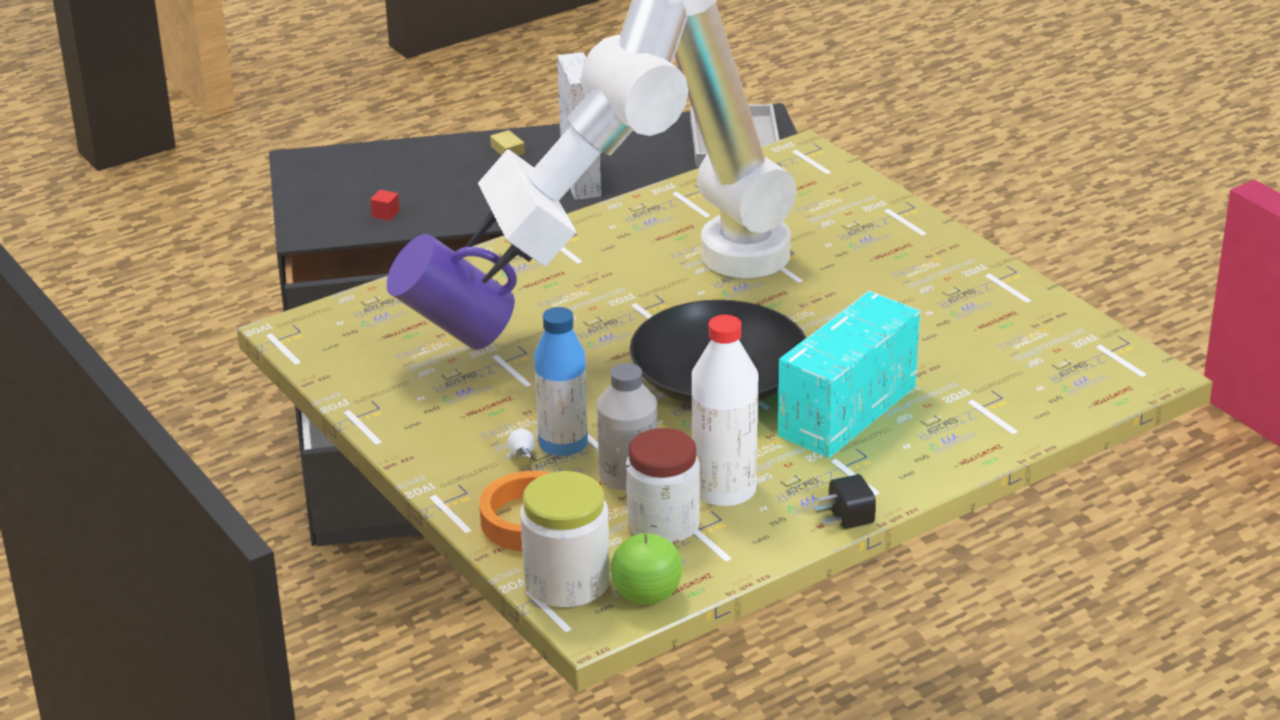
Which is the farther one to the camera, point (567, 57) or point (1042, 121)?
point (1042, 121)

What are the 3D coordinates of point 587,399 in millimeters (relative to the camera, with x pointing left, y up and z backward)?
(55, -41, -2427)

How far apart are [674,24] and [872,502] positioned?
0.533m

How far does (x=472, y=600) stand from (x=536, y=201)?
1.151 m

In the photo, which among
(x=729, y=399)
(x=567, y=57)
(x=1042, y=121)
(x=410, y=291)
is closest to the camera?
(x=729, y=399)

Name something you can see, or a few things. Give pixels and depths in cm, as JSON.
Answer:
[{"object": "bottle", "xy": [560, 386], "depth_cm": 229.8}, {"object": "charger", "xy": [848, 502], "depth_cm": 221.6}]

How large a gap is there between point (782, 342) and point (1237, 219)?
53.14 inches

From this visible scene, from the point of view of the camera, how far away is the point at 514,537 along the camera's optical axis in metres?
2.210

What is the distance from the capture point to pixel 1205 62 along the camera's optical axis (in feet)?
15.666

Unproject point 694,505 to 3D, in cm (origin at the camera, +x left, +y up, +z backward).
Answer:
(-5.2, -13.8, -221.0)

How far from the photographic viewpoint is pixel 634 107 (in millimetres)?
2344

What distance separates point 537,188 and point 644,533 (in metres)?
0.432

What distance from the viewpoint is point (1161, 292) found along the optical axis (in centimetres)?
404.3

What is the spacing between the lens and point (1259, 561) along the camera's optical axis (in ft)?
11.229

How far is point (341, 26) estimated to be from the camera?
4.982m

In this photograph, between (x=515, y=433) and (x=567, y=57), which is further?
(x=567, y=57)

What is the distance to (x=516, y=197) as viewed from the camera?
2387 millimetres

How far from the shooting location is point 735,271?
8.571ft
